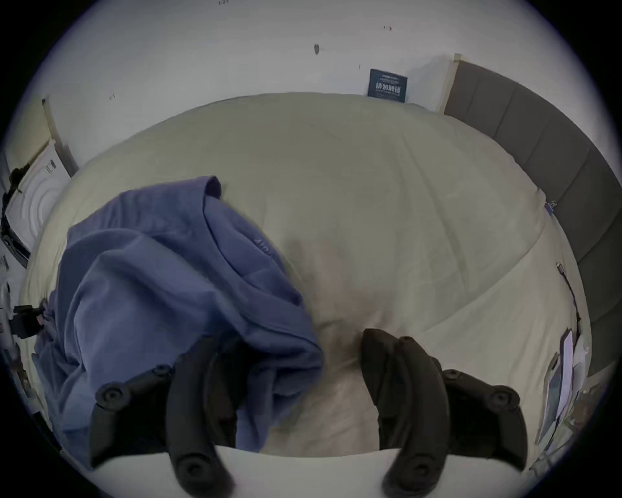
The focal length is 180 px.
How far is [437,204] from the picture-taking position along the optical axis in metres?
0.149

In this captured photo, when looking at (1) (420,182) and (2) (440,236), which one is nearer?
(2) (440,236)

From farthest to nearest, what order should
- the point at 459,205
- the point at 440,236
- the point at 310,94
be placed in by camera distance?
the point at 310,94 → the point at 459,205 → the point at 440,236

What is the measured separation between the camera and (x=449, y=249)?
123 millimetres

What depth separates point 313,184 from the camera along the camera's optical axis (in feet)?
0.502

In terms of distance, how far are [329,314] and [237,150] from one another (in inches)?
8.02

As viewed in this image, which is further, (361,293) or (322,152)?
(322,152)

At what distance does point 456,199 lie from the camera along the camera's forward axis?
0.157 metres

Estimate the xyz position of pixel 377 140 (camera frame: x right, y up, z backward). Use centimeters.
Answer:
(9.2, 15.0, -21.6)

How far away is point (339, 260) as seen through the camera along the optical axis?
0.115m

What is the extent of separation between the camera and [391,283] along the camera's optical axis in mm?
109

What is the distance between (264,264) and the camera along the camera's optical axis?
11.6cm

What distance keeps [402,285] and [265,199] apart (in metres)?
0.119

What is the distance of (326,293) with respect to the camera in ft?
0.350

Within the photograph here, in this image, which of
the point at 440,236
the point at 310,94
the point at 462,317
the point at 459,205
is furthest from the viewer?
the point at 310,94

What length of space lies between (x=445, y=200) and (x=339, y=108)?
31.0 centimetres

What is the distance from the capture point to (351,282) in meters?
0.109

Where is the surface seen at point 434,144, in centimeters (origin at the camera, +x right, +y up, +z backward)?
(21.4, 18.1, -23.8)

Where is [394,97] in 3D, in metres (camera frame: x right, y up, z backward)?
(0.366, 0.669, -0.570)

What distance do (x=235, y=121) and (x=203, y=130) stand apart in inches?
2.41

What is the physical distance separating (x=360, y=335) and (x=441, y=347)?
0.187 feet

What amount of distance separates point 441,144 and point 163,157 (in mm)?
475

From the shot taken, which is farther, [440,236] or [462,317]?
[440,236]
